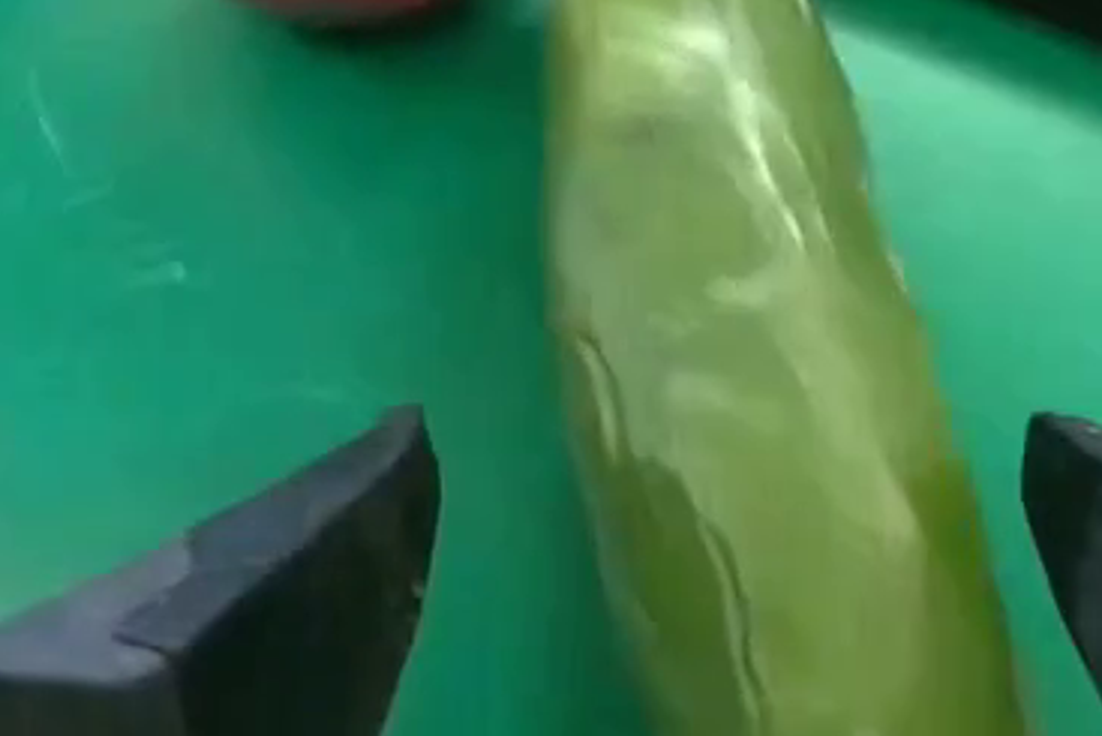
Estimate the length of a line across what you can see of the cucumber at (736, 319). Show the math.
True span ~ 4.1 cm
Edges: (560, 364), (901, 279)
Span in the image = sqrt((901 - 560)**2 + (364 - 279)**2) = 351 px
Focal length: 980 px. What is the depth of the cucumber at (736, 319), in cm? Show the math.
Distance = focal length * true span / span in the image = 980 * 4.1 / 351 = 11.4 cm
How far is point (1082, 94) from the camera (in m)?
0.173
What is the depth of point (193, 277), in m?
0.148
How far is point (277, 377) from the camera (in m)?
0.142
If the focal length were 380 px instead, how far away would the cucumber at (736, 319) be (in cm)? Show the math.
Distance = focal length * true span / span in the image = 380 * 4.1 / 351 = 4.4 cm
